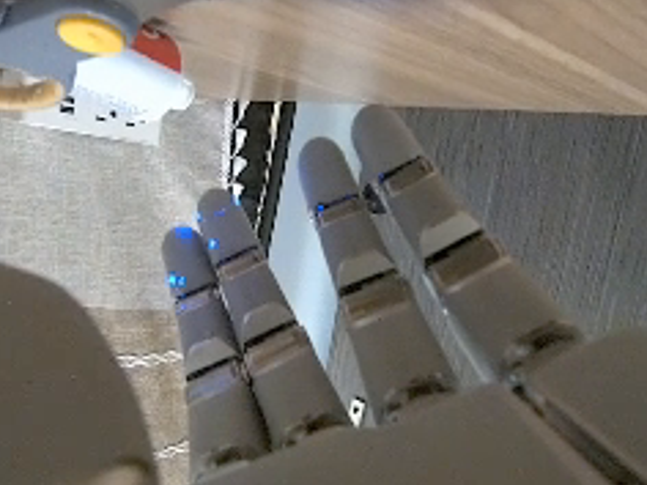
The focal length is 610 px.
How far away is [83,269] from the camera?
2.013ft

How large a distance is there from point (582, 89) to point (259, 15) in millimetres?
137

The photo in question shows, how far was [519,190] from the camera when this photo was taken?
1469mm

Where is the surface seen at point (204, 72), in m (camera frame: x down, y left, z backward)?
(-0.100, 0.079, -0.391)

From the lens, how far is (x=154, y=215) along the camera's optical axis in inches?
25.99

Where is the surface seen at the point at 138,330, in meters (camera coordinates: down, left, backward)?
(0.092, 0.213, -0.667)

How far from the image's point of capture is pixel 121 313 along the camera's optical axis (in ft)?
2.130

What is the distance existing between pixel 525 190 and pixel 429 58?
4.180 feet

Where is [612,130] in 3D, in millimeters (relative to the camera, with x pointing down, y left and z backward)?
(-205, -571, -1345)

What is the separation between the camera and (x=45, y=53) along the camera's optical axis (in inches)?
6.41

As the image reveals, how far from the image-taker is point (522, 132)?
1.452m

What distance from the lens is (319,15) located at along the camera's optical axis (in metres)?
0.206

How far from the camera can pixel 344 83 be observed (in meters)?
0.340

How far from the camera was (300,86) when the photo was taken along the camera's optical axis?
375 mm

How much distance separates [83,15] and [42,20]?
0.045 feet

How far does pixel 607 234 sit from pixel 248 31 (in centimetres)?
128.3
